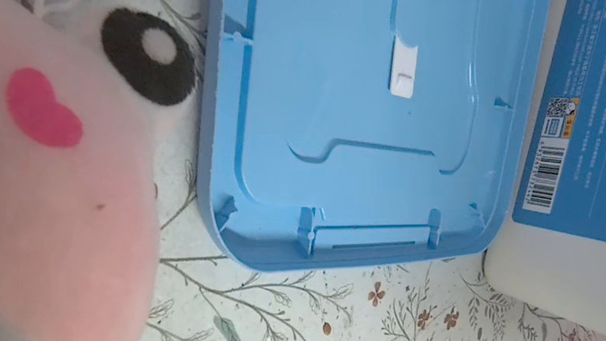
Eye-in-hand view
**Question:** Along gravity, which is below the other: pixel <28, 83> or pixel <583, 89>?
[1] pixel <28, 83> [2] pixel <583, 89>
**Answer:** 2

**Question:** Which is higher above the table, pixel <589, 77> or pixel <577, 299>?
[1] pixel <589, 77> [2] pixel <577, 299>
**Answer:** 2

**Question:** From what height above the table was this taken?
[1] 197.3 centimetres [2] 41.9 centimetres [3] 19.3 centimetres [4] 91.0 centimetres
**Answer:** 3

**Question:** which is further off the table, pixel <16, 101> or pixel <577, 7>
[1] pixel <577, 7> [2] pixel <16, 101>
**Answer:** 2

